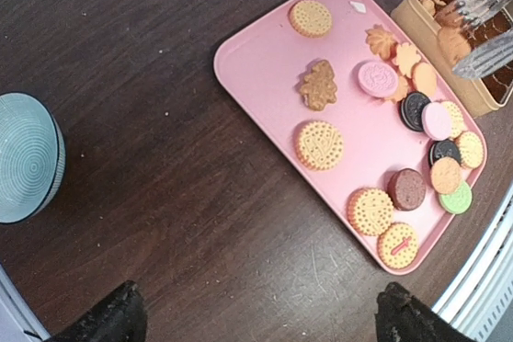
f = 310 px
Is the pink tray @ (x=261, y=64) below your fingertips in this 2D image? no
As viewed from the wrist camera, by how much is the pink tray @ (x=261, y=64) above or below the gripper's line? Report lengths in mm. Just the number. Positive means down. -32
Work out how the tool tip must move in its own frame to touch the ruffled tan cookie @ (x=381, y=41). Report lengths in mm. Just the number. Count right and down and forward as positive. (141, -58, 289)
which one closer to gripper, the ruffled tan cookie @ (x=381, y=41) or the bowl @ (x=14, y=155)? bowl
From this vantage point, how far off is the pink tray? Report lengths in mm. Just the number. 309
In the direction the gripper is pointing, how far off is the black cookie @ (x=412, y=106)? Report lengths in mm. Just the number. 244
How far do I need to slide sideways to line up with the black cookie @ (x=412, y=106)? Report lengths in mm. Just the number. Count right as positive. 169
